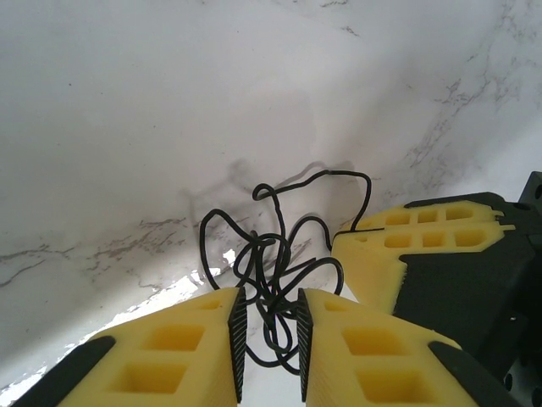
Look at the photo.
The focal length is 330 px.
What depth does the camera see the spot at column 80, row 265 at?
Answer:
Estimated at 9.5 centimetres.
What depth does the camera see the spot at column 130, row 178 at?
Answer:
Estimated at 10.0 centimetres.
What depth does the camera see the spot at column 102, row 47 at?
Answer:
Estimated at 9.0 centimetres.
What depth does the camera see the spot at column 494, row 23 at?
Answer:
Estimated at 22.0 centimetres.
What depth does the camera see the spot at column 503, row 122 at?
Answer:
Estimated at 25.2 centimetres.
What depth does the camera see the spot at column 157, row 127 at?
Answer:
Estimated at 10.2 centimetres.
